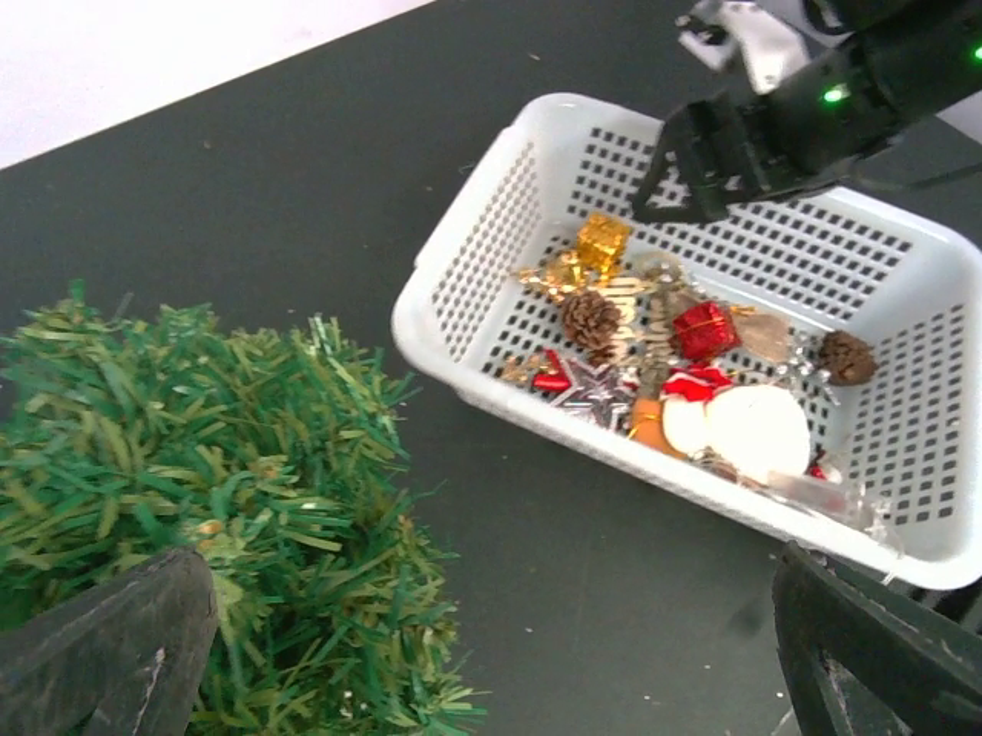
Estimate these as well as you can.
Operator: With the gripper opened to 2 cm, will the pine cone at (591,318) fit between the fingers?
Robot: No.
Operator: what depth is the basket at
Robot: The photo places the basket at a depth of 44.0 cm.
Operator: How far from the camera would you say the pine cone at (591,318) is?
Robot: The distance between the lens and the pine cone at (591,318) is 45.1 cm.
